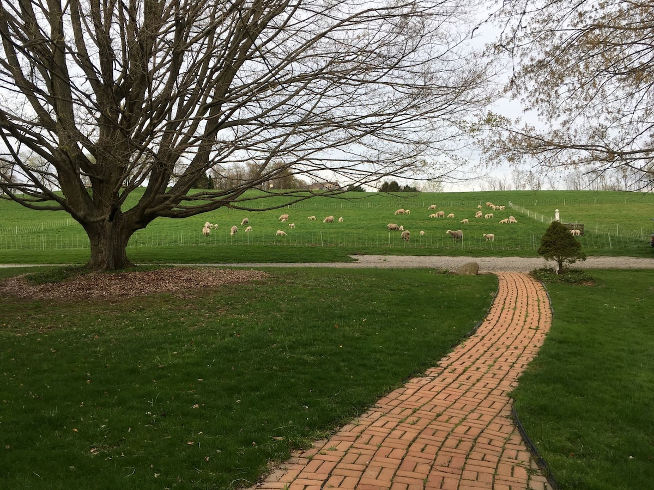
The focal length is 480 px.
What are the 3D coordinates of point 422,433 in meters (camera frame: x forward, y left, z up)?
(4.73, -0.94, -1.85)

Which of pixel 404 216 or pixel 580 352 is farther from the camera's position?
pixel 404 216

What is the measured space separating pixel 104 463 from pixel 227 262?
19400 millimetres

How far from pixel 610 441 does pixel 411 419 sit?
1.87m

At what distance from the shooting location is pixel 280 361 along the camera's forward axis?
6.82 m

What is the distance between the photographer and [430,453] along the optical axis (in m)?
4.29

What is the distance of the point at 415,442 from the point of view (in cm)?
448

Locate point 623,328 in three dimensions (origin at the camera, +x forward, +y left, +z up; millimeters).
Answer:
(9688, -5981, -1675)

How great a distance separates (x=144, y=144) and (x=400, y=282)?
8552 millimetres

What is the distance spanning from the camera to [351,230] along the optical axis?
38938mm

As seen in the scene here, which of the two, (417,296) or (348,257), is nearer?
(417,296)

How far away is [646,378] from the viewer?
21.4 feet

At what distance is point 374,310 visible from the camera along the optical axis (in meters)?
10.5

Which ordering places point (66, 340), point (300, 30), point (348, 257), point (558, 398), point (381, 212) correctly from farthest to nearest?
1. point (381, 212)
2. point (348, 257)
3. point (300, 30)
4. point (66, 340)
5. point (558, 398)

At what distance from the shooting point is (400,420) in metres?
5.04

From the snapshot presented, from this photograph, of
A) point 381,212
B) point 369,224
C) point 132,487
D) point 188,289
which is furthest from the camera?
point 381,212

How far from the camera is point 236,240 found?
3497 cm

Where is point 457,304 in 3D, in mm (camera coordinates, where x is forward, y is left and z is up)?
(11844, -3216, -1457)

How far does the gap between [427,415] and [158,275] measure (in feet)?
35.8

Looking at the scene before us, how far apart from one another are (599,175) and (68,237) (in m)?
38.4

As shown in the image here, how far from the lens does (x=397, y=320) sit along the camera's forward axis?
384 inches

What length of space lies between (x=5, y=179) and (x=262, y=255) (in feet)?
46.5

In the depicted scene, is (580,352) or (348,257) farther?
(348,257)
